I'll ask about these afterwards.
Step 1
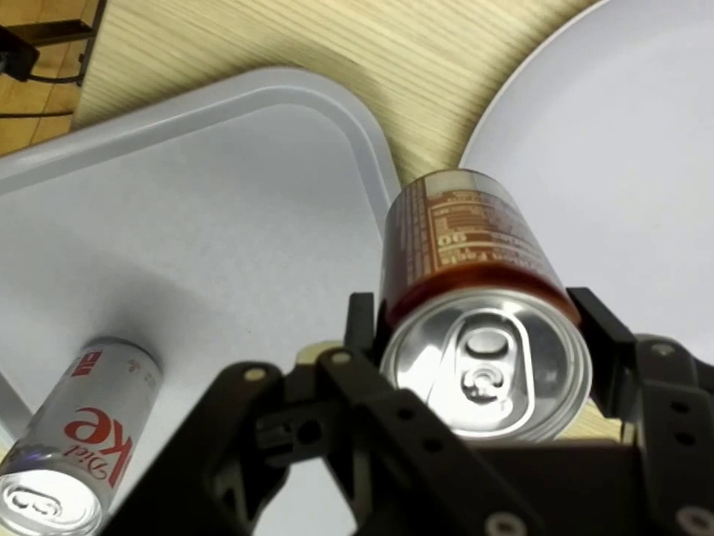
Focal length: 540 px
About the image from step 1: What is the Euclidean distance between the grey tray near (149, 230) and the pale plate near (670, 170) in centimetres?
30.3cm
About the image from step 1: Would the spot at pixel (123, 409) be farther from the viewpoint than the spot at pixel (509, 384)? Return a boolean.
True
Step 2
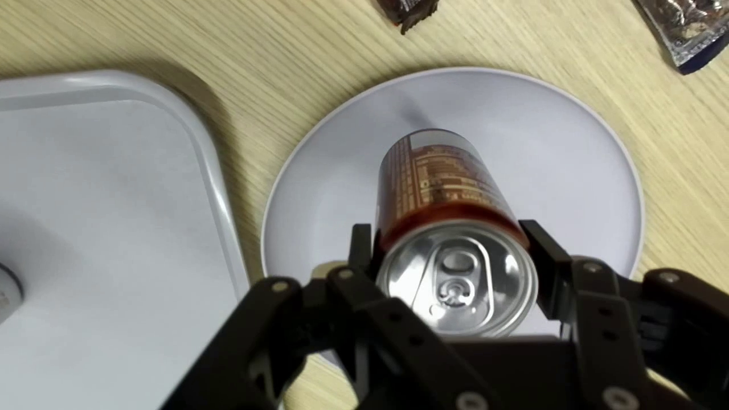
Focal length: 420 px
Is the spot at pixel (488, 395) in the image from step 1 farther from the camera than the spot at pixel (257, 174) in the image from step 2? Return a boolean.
False
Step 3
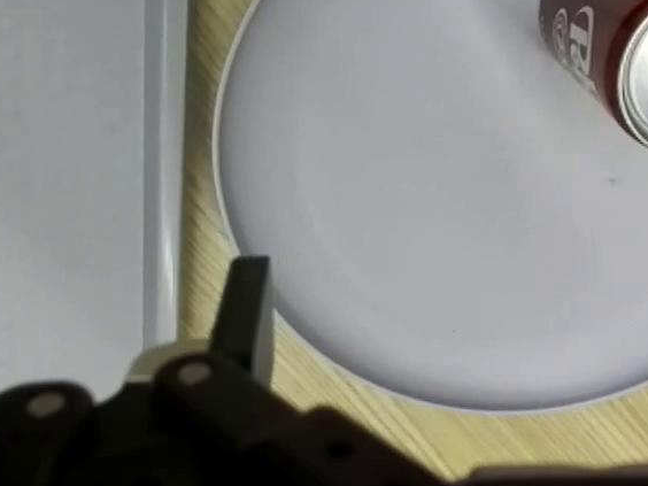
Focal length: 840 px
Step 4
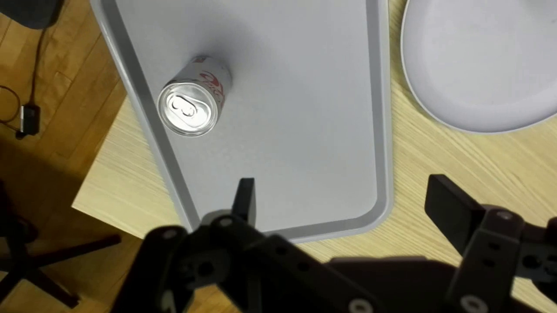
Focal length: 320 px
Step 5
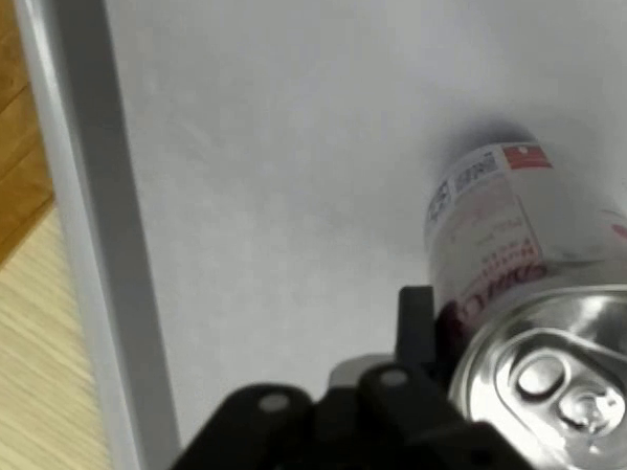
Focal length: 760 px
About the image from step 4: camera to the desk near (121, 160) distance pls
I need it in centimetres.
43.2cm
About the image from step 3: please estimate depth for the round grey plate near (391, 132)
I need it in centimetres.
36.1cm
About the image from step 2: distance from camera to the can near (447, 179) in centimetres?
15.6cm
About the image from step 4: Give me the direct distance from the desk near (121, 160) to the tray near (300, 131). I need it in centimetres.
24.6cm
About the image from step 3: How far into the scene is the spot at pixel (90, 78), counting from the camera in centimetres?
35.4cm
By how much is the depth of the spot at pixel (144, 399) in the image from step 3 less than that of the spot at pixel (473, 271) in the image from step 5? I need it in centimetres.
4.2cm
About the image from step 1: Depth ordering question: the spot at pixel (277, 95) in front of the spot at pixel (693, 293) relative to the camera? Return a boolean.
True
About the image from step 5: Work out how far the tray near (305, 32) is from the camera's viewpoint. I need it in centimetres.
24.2cm
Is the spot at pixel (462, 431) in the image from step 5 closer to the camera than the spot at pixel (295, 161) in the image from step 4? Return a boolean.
True
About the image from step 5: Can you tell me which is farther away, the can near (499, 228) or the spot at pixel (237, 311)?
The spot at pixel (237, 311)
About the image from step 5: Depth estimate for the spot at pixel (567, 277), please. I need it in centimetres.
13.9cm
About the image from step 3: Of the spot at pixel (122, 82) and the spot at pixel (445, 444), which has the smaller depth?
The spot at pixel (122, 82)
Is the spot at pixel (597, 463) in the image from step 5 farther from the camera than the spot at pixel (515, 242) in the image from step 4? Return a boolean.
True
